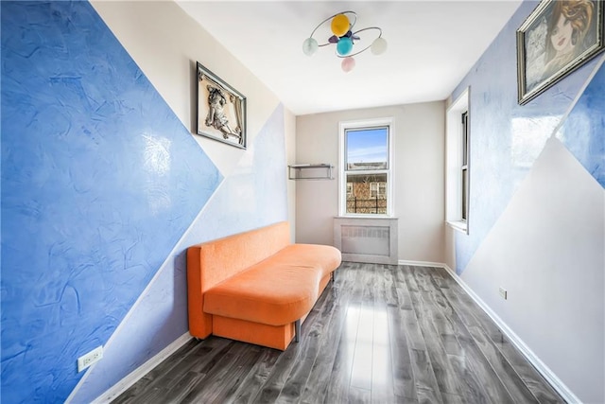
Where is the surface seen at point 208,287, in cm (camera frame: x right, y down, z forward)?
(-74, 67, 187)

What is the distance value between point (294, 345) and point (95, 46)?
228 cm

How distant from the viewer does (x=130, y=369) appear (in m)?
1.47

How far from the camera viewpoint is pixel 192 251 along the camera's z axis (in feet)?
6.04

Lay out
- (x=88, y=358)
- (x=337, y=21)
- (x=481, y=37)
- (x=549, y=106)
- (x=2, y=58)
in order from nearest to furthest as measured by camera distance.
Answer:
(x=2, y=58)
(x=88, y=358)
(x=549, y=106)
(x=337, y=21)
(x=481, y=37)

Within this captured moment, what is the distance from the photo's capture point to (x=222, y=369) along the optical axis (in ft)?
5.18

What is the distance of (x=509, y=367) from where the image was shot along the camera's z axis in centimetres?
158

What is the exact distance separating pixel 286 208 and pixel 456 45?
2.91m

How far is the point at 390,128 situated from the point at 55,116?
13.0ft

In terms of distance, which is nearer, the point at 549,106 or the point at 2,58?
the point at 2,58

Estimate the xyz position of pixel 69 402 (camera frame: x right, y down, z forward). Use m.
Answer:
(-1.16, 1.00, 1.19)

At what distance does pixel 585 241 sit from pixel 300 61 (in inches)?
105

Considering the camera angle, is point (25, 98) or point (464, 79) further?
point (464, 79)

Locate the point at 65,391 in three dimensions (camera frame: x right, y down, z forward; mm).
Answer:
(-1168, 933, 1173)

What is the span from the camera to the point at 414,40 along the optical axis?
2.21 metres

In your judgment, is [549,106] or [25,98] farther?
[549,106]

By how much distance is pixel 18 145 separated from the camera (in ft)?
3.33

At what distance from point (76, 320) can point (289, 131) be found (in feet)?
11.6

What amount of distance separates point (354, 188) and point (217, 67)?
287 cm

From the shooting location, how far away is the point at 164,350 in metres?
1.69

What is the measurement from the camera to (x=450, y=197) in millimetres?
3580

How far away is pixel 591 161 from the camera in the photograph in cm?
122

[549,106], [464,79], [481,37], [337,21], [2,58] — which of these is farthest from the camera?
[464,79]
